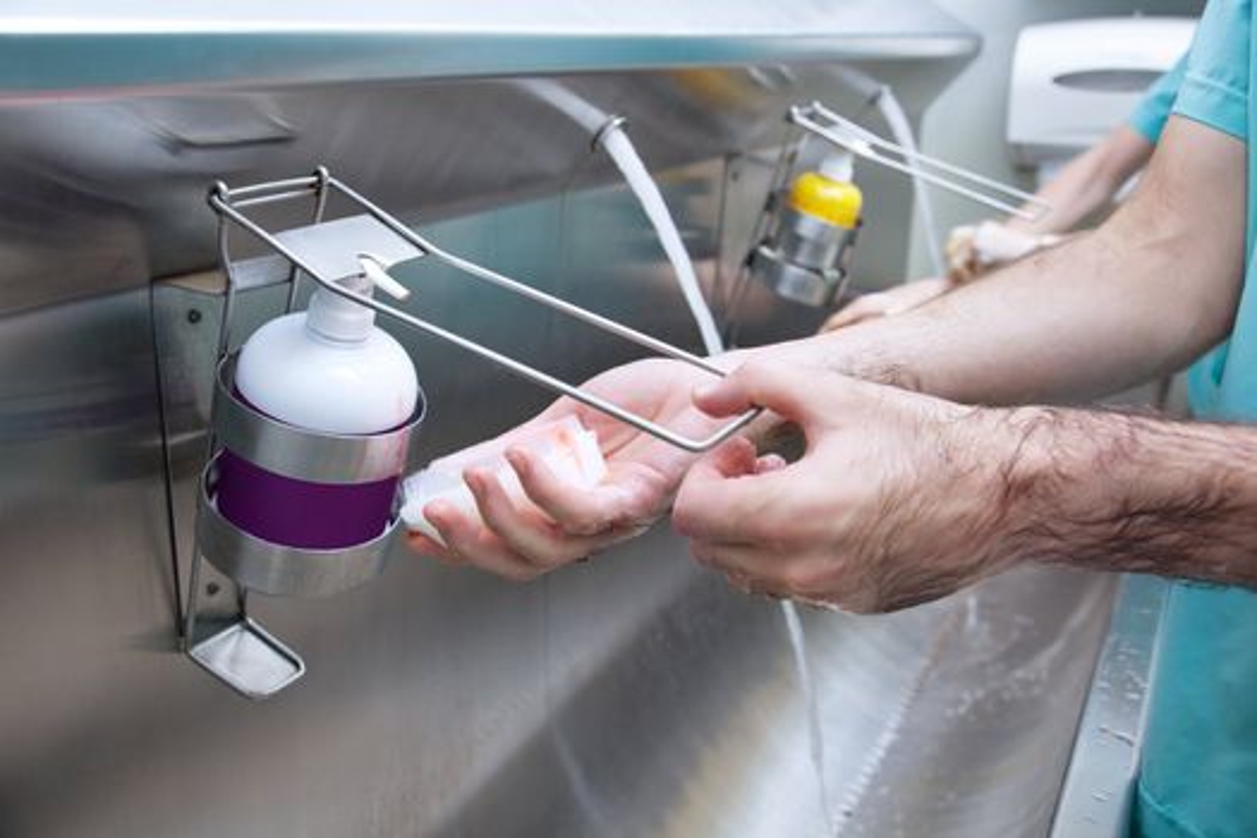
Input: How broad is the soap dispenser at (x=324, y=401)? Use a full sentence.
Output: The physical width of the soap dispenser at (x=324, y=401) comes out to 9.2 cm.
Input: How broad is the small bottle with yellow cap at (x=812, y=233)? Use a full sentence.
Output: The physical width of the small bottle with yellow cap at (x=812, y=233) comes out to 7.5 cm.
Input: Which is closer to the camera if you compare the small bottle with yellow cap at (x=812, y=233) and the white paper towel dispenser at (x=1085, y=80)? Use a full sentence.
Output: When the small bottle with yellow cap at (x=812, y=233) and the white paper towel dispenser at (x=1085, y=80) are compared by distance to the camera, the closer is the small bottle with yellow cap.
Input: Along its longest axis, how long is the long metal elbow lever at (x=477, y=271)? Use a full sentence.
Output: In the real world, the longest dimension of the long metal elbow lever at (x=477, y=271) is about 33.0 cm.
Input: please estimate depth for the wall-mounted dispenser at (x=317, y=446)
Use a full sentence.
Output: Seen from the camera, the wall-mounted dispenser at (x=317, y=446) lies at a depth of 102.2 cm.
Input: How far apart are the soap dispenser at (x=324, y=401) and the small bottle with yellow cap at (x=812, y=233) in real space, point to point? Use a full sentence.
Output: The distance from the soap dispenser at (x=324, y=401) to the small bottle with yellow cap at (x=812, y=233) is 81.3 cm.
